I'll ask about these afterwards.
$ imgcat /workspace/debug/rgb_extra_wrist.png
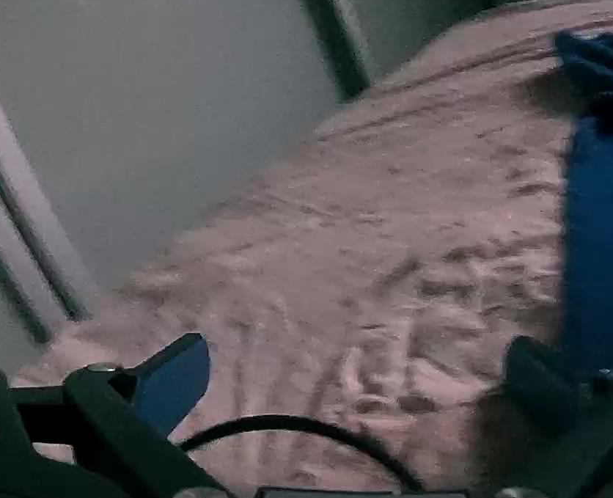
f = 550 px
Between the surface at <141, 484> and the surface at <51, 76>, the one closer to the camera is the surface at <141, 484>.
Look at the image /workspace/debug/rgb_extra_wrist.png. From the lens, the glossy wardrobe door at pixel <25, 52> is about 24.5 in away.
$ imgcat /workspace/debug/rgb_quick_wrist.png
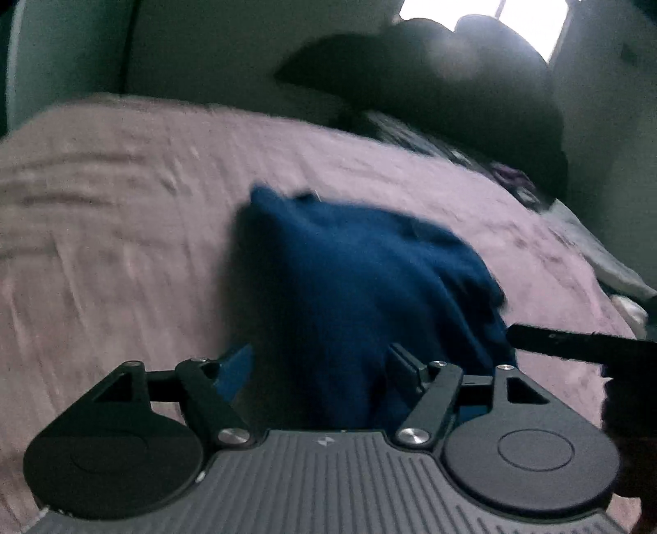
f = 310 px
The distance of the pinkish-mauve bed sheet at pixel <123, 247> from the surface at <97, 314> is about 2.7 in.
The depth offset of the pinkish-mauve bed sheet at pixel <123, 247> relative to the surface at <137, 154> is -4.0 in.
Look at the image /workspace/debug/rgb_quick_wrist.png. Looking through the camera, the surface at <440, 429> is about 2.6 in away.
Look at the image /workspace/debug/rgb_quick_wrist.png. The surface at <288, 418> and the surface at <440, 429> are 4.4 in apart.
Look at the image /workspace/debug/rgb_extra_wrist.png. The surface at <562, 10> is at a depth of 24.1 in.
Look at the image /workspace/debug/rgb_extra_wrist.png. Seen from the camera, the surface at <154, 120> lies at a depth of 30.1 in.
